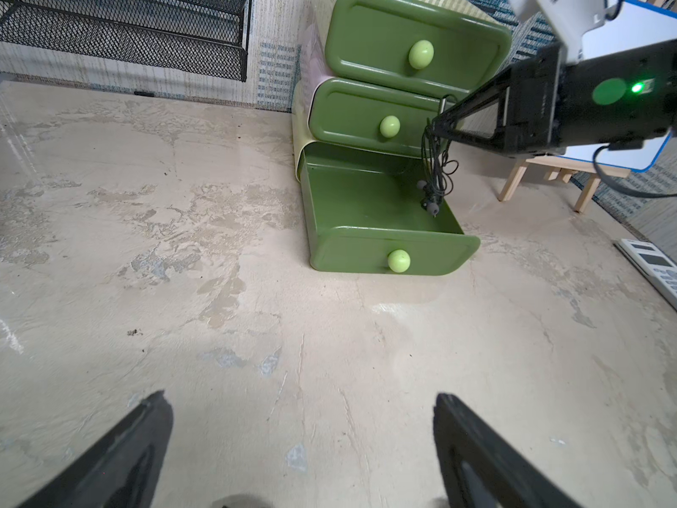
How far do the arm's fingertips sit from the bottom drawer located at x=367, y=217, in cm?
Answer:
Looks like 32.8 centimeters.
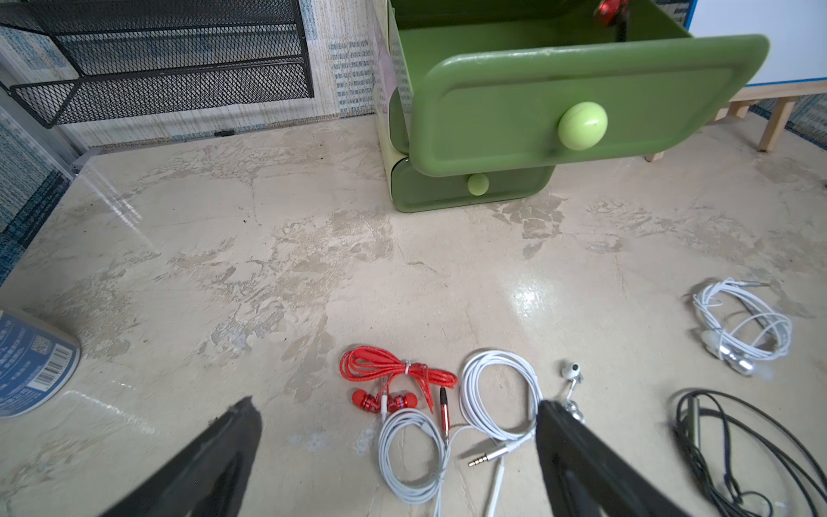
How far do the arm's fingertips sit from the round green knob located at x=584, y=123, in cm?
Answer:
Looks like 16.4 centimeters.
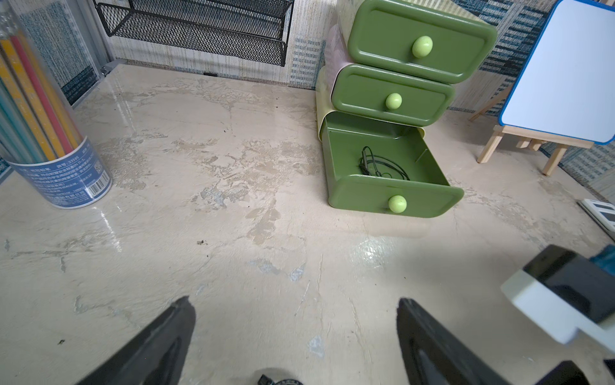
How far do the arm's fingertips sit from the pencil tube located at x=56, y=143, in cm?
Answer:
Looks like 28.0 centimeters.
